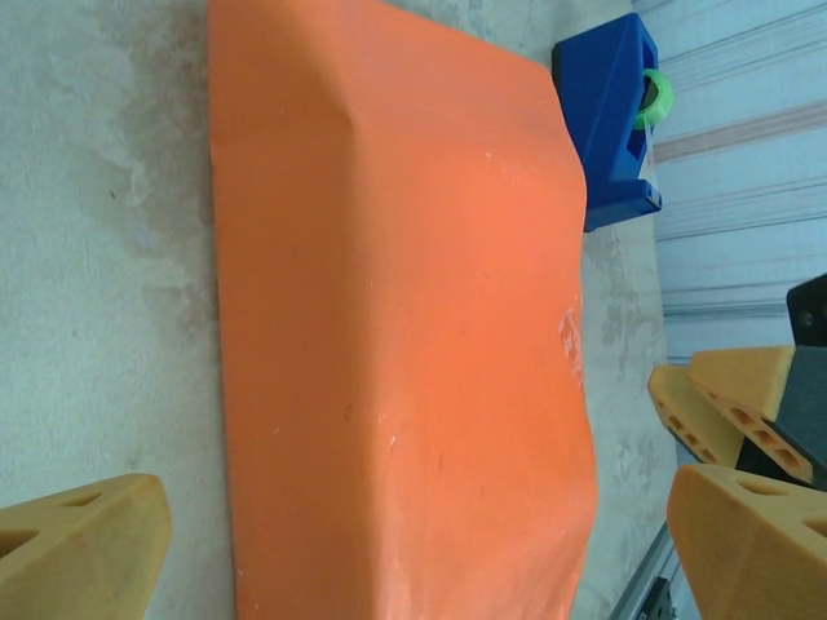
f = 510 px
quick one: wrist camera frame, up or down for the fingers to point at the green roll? up
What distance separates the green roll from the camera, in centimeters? 38.2
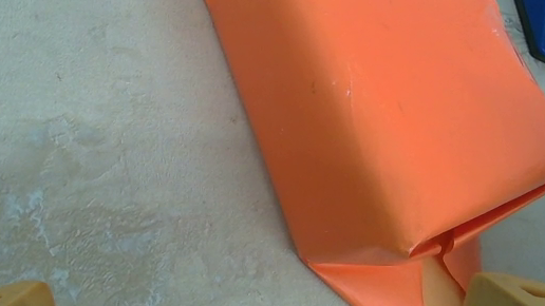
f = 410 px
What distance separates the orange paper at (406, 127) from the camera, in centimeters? 16.6
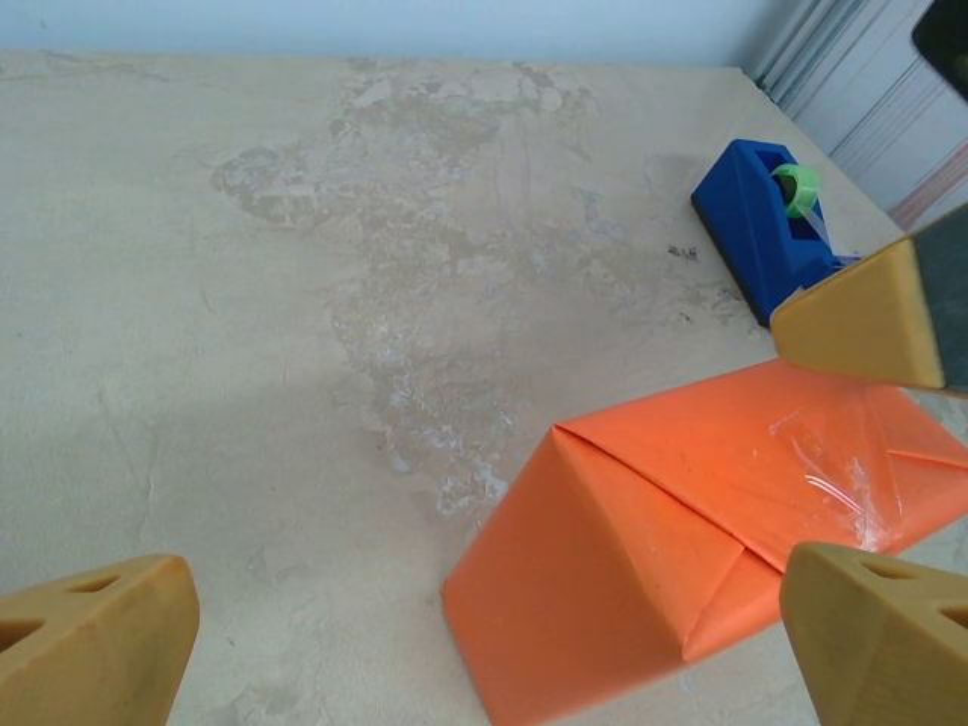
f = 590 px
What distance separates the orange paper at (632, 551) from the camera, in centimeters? 15.0
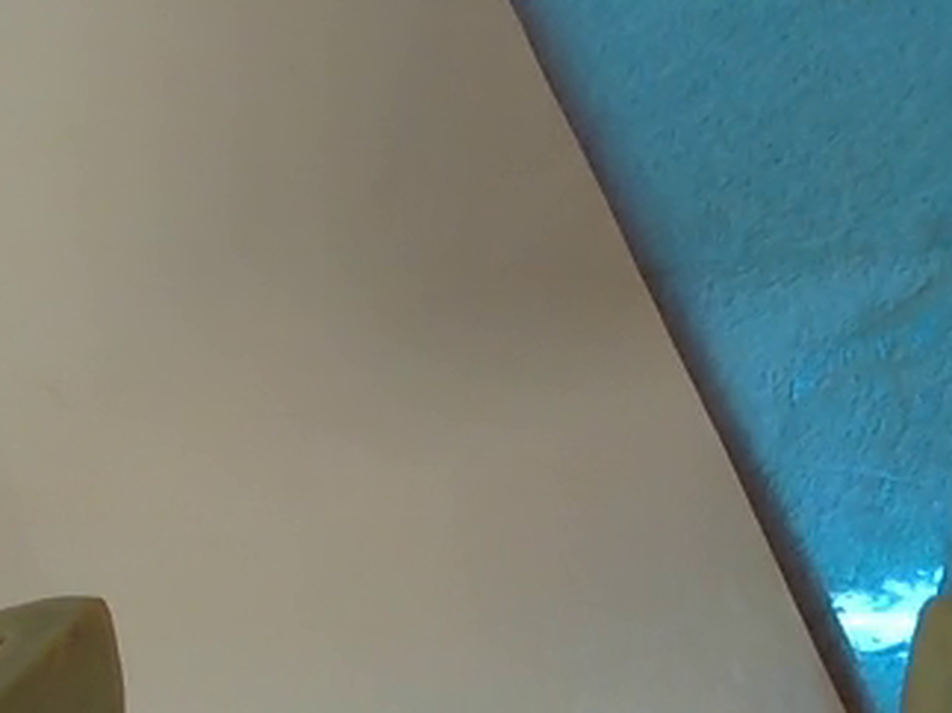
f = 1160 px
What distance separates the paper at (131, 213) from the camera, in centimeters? 13.7
